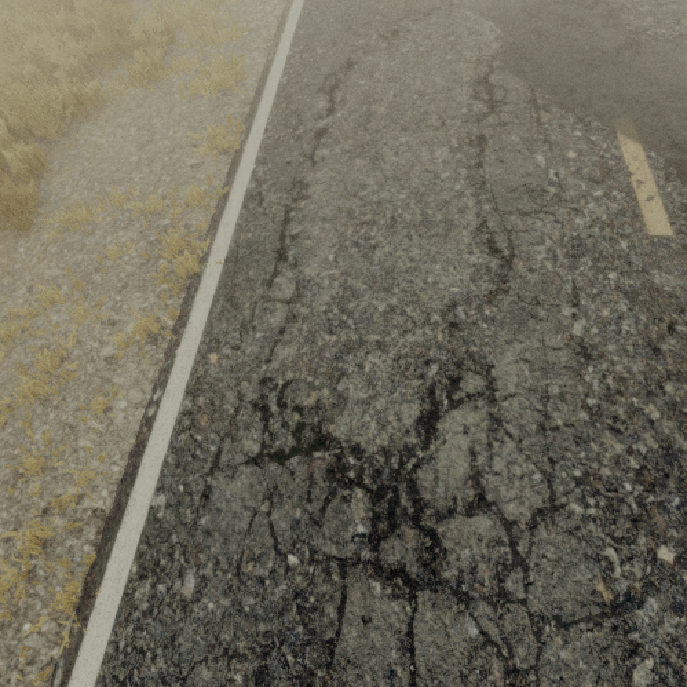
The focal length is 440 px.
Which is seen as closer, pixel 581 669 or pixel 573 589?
pixel 581 669

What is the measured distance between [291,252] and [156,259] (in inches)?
55.0

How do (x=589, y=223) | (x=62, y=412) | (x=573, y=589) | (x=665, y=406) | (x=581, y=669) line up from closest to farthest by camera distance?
(x=581, y=669) < (x=573, y=589) < (x=665, y=406) < (x=62, y=412) < (x=589, y=223)

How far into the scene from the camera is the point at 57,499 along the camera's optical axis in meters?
2.93

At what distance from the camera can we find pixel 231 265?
389cm

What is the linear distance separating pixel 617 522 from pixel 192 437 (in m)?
2.69

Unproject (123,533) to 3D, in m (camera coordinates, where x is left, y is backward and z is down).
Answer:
(1.44, -2.79, 1.24)

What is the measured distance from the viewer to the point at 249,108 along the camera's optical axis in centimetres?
529

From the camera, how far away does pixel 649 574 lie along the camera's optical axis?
96.4 inches

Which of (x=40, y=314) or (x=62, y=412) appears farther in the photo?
(x=40, y=314)

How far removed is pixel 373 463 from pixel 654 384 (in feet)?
6.19

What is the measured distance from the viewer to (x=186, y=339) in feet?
11.6

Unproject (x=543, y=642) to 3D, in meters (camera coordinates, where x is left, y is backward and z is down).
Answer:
(-1.01, -2.32, 1.53)

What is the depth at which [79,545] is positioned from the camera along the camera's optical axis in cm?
287

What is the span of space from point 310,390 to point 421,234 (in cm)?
169

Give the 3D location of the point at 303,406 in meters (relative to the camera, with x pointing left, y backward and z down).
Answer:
(0.29, -3.10, 0.45)

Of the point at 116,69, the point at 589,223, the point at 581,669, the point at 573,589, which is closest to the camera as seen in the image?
the point at 581,669

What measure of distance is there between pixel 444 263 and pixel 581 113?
7.62 feet

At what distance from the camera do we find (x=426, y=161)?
4281 mm

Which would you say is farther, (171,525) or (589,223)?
(589,223)

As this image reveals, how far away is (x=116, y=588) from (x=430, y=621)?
1875mm

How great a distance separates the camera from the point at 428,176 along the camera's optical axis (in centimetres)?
417

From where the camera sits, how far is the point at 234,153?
482 cm
